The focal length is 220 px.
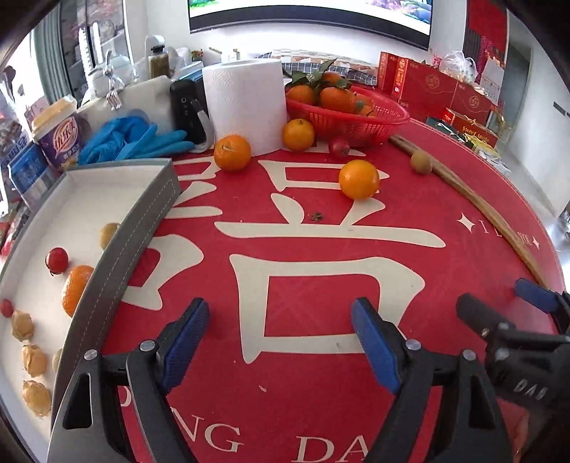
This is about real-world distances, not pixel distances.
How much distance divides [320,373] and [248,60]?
0.279 meters

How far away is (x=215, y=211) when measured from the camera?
168mm

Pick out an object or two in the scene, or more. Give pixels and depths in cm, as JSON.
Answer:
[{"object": "small red fruit", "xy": [340, 146], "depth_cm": 20.0}, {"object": "grey-walled tray", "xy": [150, 228], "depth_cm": 14.9}, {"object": "paper towel roll", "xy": [246, 103], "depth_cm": 17.0}, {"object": "kiwi", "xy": [420, 162], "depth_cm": 19.3}]

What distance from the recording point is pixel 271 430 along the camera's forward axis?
8.0 cm

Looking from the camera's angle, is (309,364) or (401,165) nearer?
(309,364)

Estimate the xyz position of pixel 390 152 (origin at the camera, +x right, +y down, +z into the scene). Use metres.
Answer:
(0.138, -0.114, 0.233)

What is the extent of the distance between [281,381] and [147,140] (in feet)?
0.823

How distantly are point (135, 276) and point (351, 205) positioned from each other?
17.6 cm

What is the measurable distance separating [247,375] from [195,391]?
0.102 feet

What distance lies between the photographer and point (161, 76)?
167 mm

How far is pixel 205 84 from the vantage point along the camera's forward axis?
0.161 meters

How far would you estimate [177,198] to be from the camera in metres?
0.179

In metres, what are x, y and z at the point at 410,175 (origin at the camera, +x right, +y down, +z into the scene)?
(0.145, -0.076, 0.205)

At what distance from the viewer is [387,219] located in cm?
16.3

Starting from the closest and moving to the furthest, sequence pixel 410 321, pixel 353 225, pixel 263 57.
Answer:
pixel 410 321 < pixel 353 225 < pixel 263 57

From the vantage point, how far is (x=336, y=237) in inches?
5.99

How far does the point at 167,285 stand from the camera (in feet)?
0.425

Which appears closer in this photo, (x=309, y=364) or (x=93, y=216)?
(x=309, y=364)
